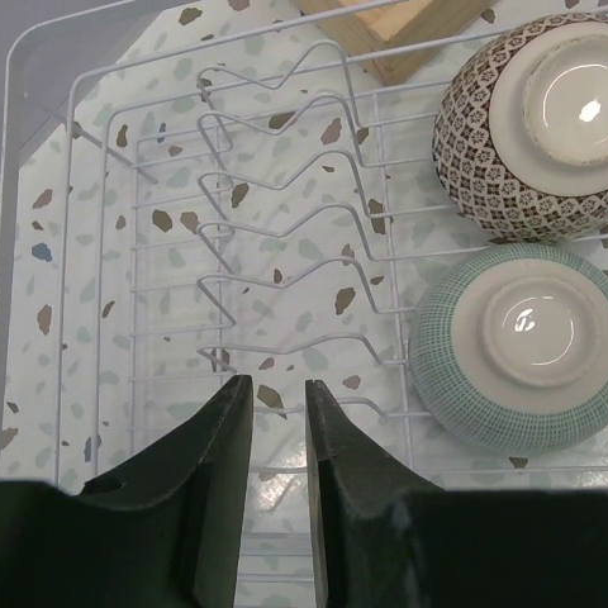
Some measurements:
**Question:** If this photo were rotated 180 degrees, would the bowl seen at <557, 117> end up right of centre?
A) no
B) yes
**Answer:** A

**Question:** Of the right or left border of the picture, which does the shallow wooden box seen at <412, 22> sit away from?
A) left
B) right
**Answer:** A

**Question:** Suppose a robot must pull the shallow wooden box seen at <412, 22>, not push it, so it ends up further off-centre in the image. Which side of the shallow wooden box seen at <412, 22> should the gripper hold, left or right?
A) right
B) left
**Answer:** A

